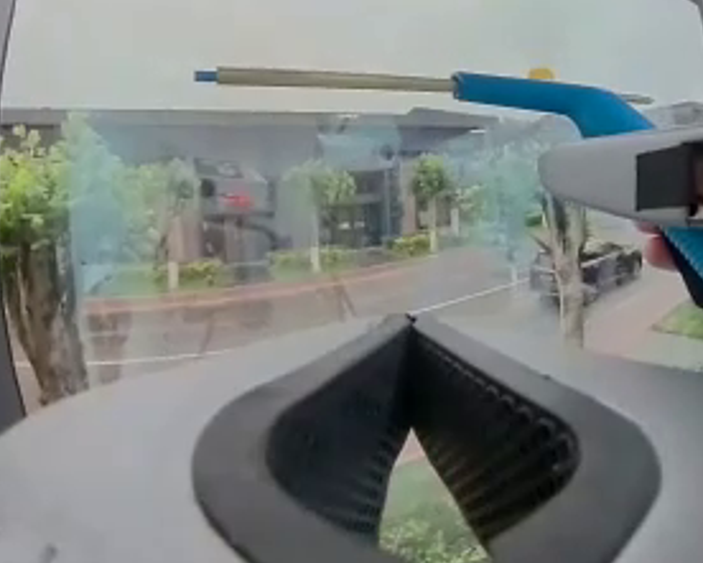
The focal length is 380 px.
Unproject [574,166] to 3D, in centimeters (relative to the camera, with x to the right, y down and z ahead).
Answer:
(8.5, -3.9, 12.7)

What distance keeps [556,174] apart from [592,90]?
0.052 metres

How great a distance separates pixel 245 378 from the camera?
3.52 inches

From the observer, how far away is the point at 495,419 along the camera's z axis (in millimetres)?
84

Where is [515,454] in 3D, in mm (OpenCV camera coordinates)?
(33, 38, 80)

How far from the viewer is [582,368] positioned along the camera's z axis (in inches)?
3.18

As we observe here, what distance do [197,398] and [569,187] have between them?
138 mm

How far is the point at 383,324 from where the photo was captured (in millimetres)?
112

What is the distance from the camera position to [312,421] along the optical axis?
0.083 m

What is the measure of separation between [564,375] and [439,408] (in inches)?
1.45

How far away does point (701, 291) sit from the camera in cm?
13.3

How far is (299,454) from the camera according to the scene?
7.9 cm

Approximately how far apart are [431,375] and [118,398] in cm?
7.4

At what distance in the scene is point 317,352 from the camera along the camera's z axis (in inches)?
3.96

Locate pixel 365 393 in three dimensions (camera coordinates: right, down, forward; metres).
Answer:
(0.003, 0.028, 0.100)

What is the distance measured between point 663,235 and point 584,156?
0.197 ft

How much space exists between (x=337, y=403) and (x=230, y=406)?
23 millimetres

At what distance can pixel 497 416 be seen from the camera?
0.272 ft
